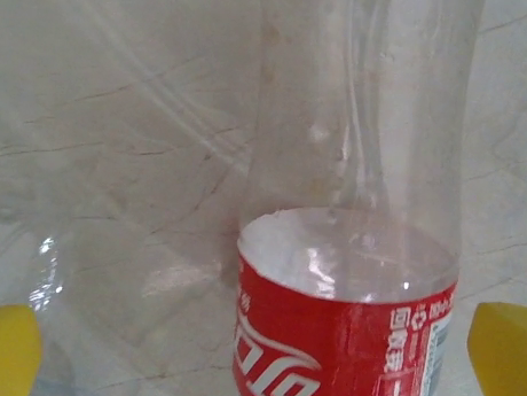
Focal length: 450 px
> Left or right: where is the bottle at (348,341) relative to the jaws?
right
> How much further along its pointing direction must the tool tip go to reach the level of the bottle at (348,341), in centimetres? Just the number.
0.9
